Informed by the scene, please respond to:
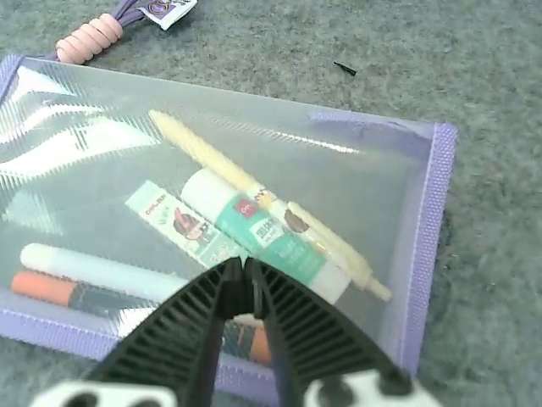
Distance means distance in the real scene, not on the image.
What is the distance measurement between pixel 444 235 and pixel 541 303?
0.154ft

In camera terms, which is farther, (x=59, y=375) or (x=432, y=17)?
(x=432, y=17)

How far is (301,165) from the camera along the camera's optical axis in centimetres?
15.8

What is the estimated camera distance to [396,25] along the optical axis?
7.14 inches

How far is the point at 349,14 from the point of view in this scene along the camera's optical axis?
18.0 cm

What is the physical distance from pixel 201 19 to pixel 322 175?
0.290 feet

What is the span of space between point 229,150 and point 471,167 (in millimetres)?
104

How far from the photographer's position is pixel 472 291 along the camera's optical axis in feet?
0.503

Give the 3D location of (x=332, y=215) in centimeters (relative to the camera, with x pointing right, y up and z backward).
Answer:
(2.7, -0.6, -15.1)

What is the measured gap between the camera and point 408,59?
177 millimetres

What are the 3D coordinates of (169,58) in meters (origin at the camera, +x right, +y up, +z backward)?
(-0.040, 0.060, -0.166)

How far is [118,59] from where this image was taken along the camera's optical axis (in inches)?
6.45

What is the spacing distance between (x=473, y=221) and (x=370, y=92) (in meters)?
0.070

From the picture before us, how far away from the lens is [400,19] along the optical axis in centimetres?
18.3

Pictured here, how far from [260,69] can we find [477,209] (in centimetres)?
11.0

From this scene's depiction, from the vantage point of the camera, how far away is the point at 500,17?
19.1cm

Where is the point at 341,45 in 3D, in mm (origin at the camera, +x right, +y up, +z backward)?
(36, 70, -176)

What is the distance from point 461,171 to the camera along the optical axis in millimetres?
166

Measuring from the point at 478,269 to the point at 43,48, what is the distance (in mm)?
201

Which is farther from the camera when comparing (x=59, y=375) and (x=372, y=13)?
(x=372, y=13)
